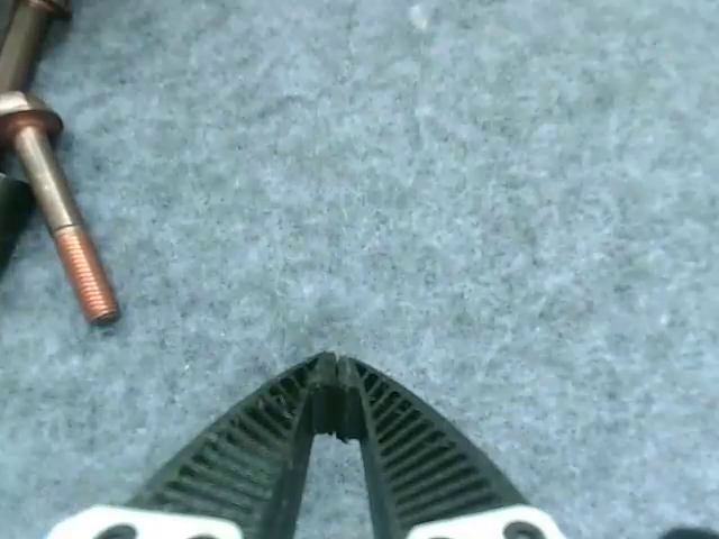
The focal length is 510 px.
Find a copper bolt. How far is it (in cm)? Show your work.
Pixel: (28, 122)
Edges: (19, 92), (87, 320)
Size in the image = √((87 - 19)² + (320 - 92)²) = 238 px
Physical size ≈ 7.2 cm
Distance = focal length · physical size / size in the image = 510 · 7.2 / 238 = 15.4 cm
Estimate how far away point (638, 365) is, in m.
0.131
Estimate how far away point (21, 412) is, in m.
0.149
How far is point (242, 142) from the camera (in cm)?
15.4
